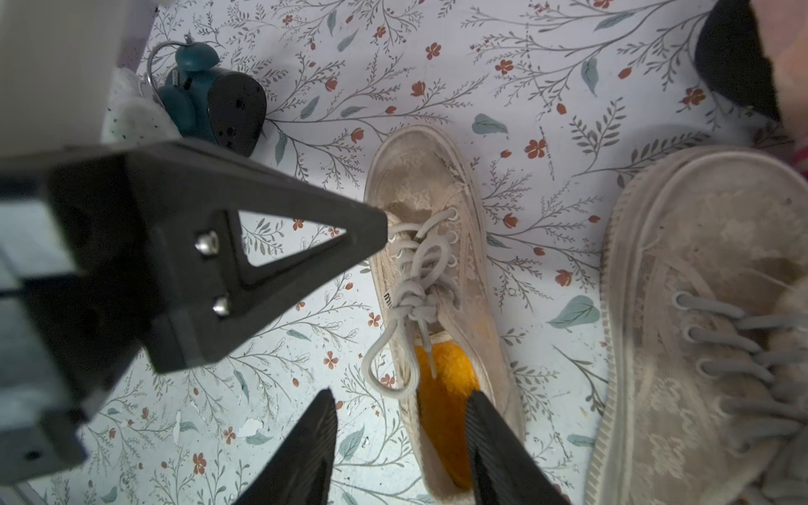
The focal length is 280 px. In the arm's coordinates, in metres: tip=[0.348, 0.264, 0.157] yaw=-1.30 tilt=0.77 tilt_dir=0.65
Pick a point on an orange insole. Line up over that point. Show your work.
Orange insole: at (441, 384)
Going straight down, the gripper lands at: (448, 371)
Gap right in the image ≈ -0.004 m
Gap up in the image ≈ -0.007 m
Image right, in the arm's axes = (cos(yaw), sin(yaw)) = (cos(-1.30), sin(-1.30)) = (0.267, -0.964)
Image up, in the arm's axes = (-sin(yaw), cos(yaw)) = (0.964, 0.267)
Move = gap right × image right + gap up × image up = -0.004 × (0.267, -0.964) + (-0.007) × (0.964, 0.267) = (-0.008, 0.002) m
Goal = tip + move = (0.348, 0.264) + (-0.008, 0.002) = (0.340, 0.266) m
Length of the move = √((-0.008)² + 0.002²) = 0.008 m
Already lined up (within 0.02 m)? 0.008 < 0.02, so yes
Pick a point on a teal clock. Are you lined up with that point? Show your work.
Teal clock: at (192, 100)
Going straight down, the gripper lands at: (448, 371)
Gap right in the image ≈ -0.233 m
Gap up in the image ≈ 0.216 m
Image right, in the arm's axes = (cos(yaw), sin(yaw)) = (cos(-1.30), sin(-1.30)) = (0.267, -0.964)
Image up, in the arm's axes = (-sin(yaw), cos(yaw)) = (0.964, 0.267)
Move = gap right × image right + gap up × image up = -0.233 × (0.267, -0.964) + 0.216 × (0.964, 0.267) = (0.146, 0.282) m
Goal = tip + move = (0.348, 0.264) + (0.146, 0.282) = (0.494, 0.546) m
Length of the move = √(0.146² + 0.282²) = 0.318 m
Lined up (within 0.02 m)? 0.318 ≥ 0.02, so no
